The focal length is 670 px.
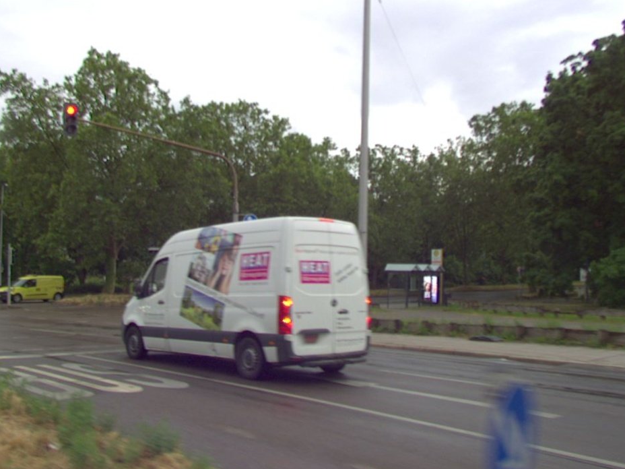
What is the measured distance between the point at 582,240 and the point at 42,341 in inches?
1090

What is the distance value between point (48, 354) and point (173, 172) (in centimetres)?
2563

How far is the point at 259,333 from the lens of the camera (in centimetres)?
1041

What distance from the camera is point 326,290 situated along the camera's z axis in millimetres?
10527

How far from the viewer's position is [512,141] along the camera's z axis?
6436cm

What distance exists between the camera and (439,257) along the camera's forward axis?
49023 mm

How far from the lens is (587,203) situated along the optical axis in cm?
3546

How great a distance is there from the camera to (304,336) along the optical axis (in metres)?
10.2

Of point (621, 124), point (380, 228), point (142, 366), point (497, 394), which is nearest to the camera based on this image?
point (497, 394)

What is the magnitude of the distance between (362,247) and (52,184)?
31964 millimetres

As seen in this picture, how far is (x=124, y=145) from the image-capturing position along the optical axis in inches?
1535

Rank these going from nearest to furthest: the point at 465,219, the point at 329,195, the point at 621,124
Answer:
the point at 621,124 → the point at 329,195 → the point at 465,219

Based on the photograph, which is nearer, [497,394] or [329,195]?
[497,394]

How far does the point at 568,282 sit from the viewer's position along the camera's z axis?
37.4 meters

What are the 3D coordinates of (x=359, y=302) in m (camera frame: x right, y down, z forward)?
(0.76, 1.07, 11.00)

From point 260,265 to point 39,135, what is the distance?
117ft

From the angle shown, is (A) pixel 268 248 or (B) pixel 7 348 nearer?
(A) pixel 268 248

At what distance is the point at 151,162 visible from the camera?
4393cm

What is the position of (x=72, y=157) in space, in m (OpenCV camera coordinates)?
(-13.26, -4.14, 36.40)

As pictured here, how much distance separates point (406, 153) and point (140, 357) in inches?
2531

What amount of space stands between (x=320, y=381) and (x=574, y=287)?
30016 millimetres

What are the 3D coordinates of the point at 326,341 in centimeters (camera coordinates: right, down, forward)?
(21, 163, 1042)
